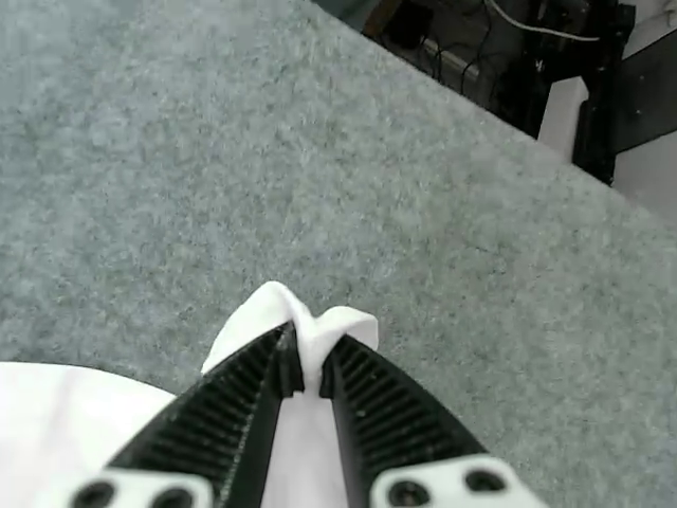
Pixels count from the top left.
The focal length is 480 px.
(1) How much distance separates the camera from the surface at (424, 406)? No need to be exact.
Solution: 95 millimeters
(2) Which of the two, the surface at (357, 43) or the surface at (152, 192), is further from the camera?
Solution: the surface at (357, 43)
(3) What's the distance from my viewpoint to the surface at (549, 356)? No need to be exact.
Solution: 244 millimeters
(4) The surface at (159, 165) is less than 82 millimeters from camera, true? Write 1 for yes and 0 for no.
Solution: 0
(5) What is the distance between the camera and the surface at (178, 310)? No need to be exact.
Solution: 190 millimeters
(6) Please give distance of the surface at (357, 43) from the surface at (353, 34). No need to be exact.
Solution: 6 millimeters
